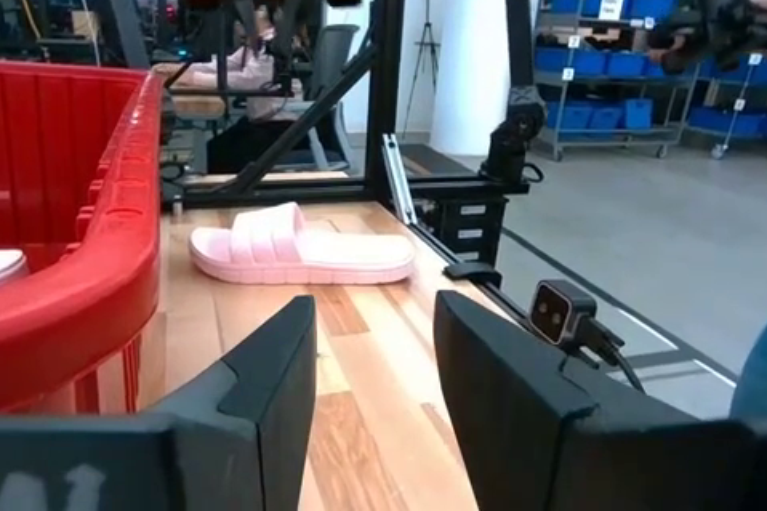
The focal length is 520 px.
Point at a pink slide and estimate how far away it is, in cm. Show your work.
Position in the image: (268, 252)
Edge pixels: (189, 241), (410, 244)
Size in the image = sqrt((410 - 189)**2 + (244 - 241)**2) = 221 px
True size ~ 25.6 cm
Depth = focal length * true size / size in the image = 520 * 25.6 / 221 = 60.2 cm
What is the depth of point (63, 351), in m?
0.097
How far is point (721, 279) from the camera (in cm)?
298.6
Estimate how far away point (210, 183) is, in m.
0.863
